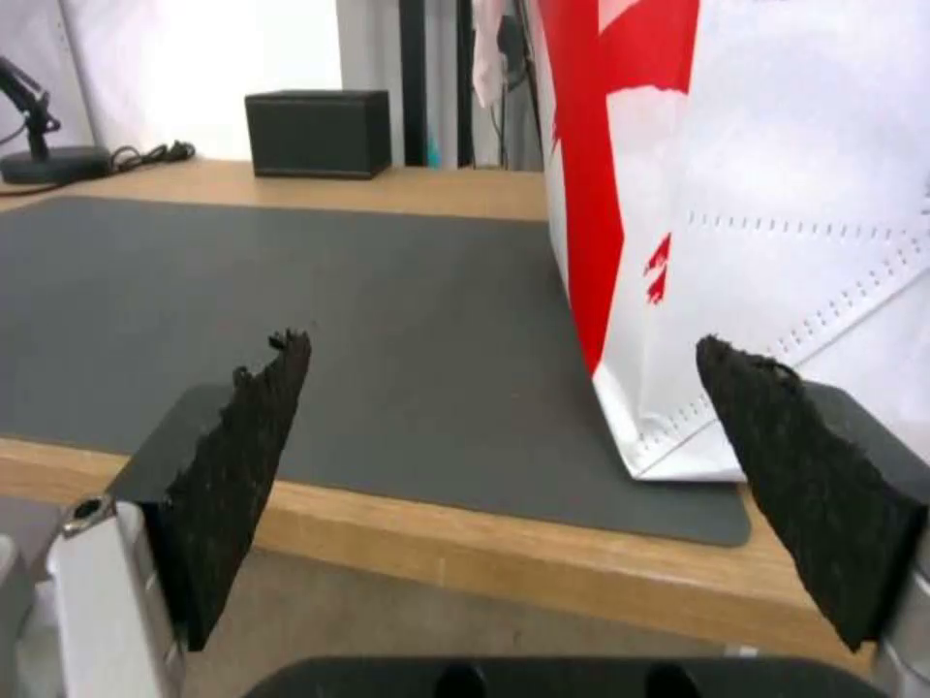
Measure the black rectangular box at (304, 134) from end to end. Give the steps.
True span: about 22.2 cm
Edge pixels: (250, 134), (389, 134)
Span in the image = 389 - 250 = 139 px
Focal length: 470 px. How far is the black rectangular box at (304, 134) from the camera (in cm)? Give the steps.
Distance = focal length * true span / span in the image = 470 * 22.2 / 139 = 75.1 cm
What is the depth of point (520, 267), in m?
0.447
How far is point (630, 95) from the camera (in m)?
0.199
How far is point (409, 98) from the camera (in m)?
0.941
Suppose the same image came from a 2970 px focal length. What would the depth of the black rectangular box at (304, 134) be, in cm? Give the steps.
Distance = focal length * true span / span in the image = 2970 * 22.2 / 139 = 474.3 cm
